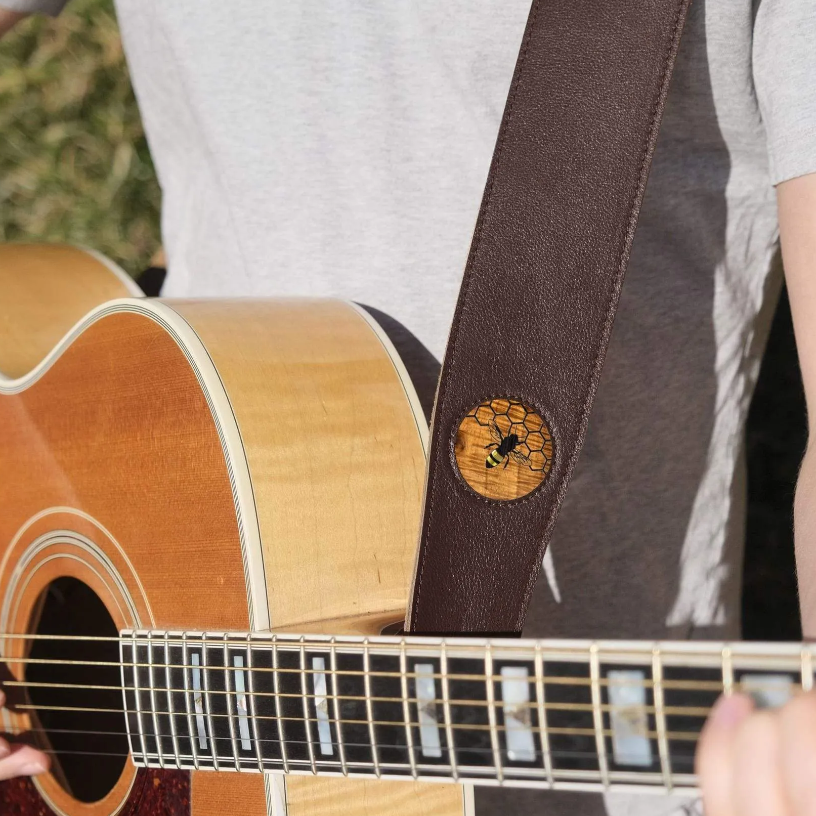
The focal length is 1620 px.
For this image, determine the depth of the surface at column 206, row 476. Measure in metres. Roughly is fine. 0.72 metres.
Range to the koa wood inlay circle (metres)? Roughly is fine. 0.69 metres.
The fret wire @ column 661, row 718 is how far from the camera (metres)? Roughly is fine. 0.57 metres.
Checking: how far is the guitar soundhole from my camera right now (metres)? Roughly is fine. 0.81 metres.
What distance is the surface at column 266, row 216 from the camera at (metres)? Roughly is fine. 0.78 metres.
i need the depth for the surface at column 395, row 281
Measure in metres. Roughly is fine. 0.76 metres.
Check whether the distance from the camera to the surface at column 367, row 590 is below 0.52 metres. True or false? False.
